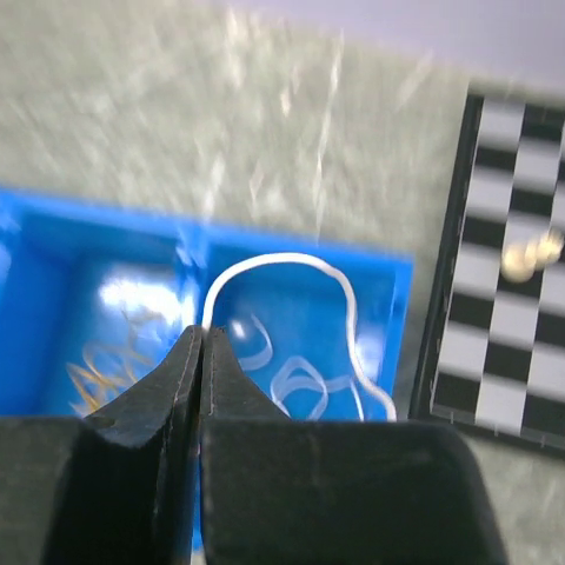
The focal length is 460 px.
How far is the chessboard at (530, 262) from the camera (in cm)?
41.6
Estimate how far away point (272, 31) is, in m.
0.489
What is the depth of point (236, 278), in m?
0.424
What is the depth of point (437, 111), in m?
0.454
